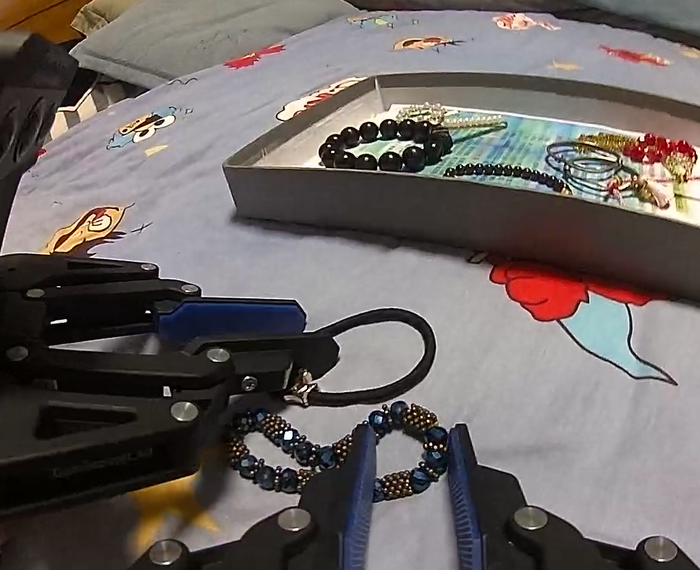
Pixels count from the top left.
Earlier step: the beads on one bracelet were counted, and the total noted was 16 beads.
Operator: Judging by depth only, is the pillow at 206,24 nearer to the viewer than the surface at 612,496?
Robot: Nope.
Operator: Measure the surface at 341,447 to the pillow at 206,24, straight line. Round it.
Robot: About 38 in.
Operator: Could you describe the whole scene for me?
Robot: Black robotic grippers with blue pads reach over a bed covered in a light bluish-grey sheet printed with colorful cartoon figures. A black elastic band with a small metallic charm and a bracelet of dark blue and bronze-colored beads lie near the grippers. Behind them, a shallow grey box holds more beaded bracelets and small accessories, and a pillow rests at the back.
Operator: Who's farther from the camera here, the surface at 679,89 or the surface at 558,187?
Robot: The surface at 679,89.
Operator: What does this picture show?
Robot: It shows robotic grippers working with bracelets and a hair tie on a bed, next to a shallow grey box of jewelry and accessories.
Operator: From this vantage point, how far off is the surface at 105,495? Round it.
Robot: About 3 in.
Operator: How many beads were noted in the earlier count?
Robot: The earlier count noted 16 beads.
